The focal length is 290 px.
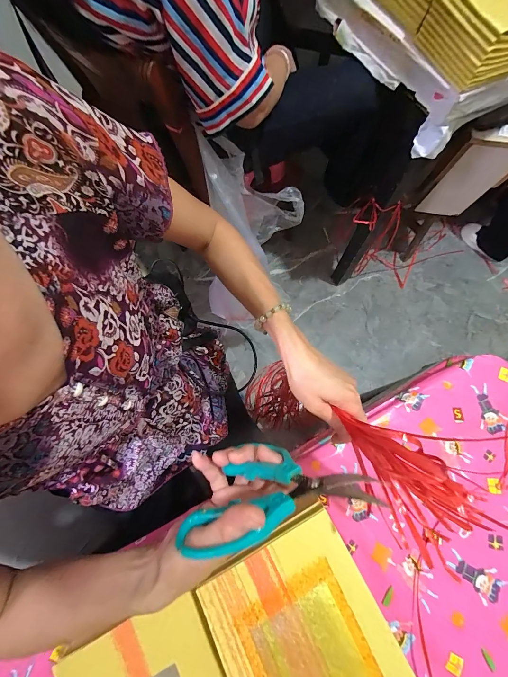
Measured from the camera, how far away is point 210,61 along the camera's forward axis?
416 mm

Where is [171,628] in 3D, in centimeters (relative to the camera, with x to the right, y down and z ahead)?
(-9.9, 34.7, 34.0)

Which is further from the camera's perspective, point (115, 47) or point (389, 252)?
point (389, 252)

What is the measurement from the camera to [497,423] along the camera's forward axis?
444 mm

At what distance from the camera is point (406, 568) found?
15.43 inches

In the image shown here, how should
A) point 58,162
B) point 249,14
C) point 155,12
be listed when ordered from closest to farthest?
1. point 58,162
2. point 155,12
3. point 249,14

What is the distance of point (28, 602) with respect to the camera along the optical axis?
0.265 meters

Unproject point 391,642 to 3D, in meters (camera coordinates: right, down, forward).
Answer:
(0.142, 0.314, 0.294)

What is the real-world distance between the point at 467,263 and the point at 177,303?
141.3 centimetres

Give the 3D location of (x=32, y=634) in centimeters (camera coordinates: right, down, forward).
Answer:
(-19.6, 26.3, 25.3)

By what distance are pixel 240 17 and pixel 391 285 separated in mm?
1126

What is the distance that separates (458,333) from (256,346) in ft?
2.888

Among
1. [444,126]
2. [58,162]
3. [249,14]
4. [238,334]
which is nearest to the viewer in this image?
[58,162]

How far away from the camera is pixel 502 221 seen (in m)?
1.254

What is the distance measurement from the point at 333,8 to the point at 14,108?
85.0 cm

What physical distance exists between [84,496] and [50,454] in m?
0.351

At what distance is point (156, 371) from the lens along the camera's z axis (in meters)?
0.388

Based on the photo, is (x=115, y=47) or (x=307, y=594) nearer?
(x=307, y=594)

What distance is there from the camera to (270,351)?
3.995 feet

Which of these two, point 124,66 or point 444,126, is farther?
point 444,126

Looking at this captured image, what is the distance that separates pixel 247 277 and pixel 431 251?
1.325m

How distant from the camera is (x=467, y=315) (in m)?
1.255

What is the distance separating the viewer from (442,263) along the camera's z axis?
1308mm
